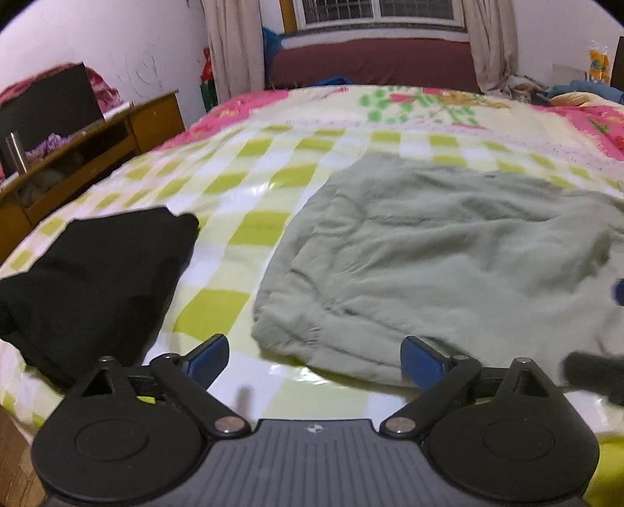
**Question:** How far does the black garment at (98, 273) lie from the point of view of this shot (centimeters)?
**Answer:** Somewhere near 23 centimeters.

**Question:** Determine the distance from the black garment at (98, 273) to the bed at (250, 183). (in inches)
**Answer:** Roughly 9 inches.

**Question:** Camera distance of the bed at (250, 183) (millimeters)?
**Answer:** Estimated at 379 millimeters.

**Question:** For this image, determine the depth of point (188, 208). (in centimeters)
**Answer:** Approximately 37 centimeters.

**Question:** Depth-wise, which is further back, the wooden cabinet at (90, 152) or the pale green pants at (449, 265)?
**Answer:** The more distant is the wooden cabinet.

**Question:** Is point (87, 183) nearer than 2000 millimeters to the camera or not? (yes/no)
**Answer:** yes

